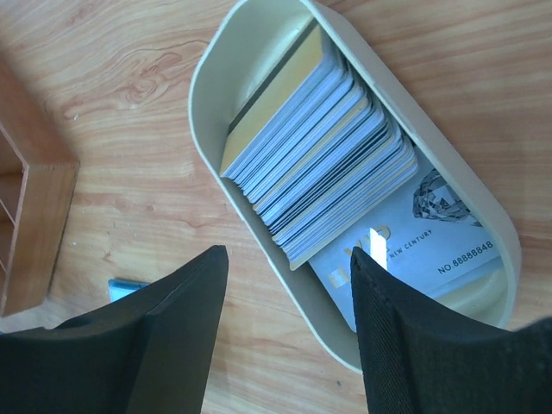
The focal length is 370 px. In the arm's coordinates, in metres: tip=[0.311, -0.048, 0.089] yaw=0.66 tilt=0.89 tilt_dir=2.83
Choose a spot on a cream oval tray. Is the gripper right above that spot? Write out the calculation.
Cream oval tray: at (264, 23)
Going straight down, the gripper lands at: (328, 236)
Gap right in the picture ≈ -0.047 m
Gap up in the picture ≈ 0.106 m
Picture right, in the arm's axes = (cos(yaw), sin(yaw)) = (cos(0.66), sin(0.66)) = (0.790, 0.613)
Picture up, in the arm's axes = (-sin(yaw), cos(yaw)) = (-0.613, 0.790)
Move = gap right × picture right + gap up × picture up = -0.047 × (0.790, 0.613) + 0.106 × (-0.613, 0.790) = (-0.102, 0.055) m
Target = tip + move = (0.311, -0.048) + (-0.102, 0.055) = (0.209, 0.007) m
Distance to move = √((-0.102)² + 0.055²) = 0.116 m
Lined up (within 0.02 m)? 0.116 ≥ 0.02, so no
